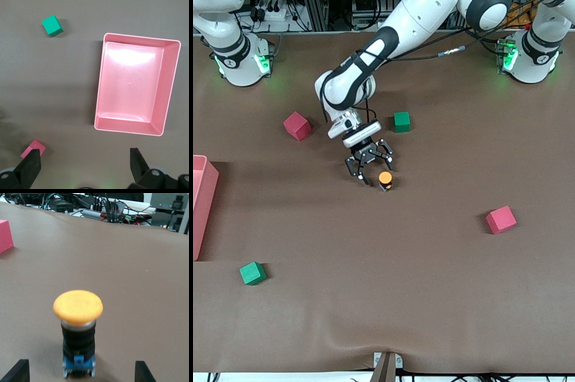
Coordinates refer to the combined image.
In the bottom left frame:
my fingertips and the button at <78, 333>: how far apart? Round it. Roughly 5 centimetres.
